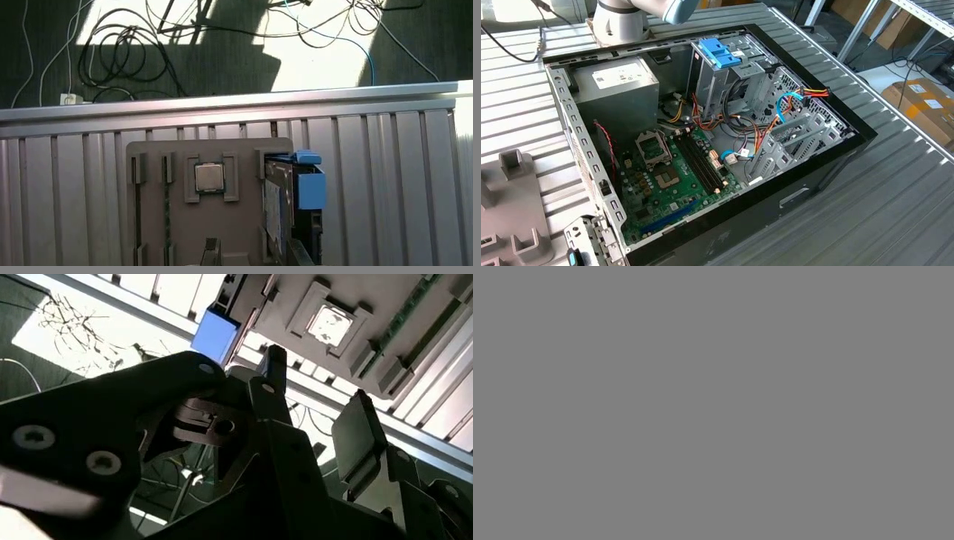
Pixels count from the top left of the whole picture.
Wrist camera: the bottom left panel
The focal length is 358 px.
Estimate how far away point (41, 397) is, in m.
0.072
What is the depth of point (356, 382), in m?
0.380
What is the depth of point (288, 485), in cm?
7.8
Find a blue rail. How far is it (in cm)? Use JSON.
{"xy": [216, 336], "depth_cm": 20.2}
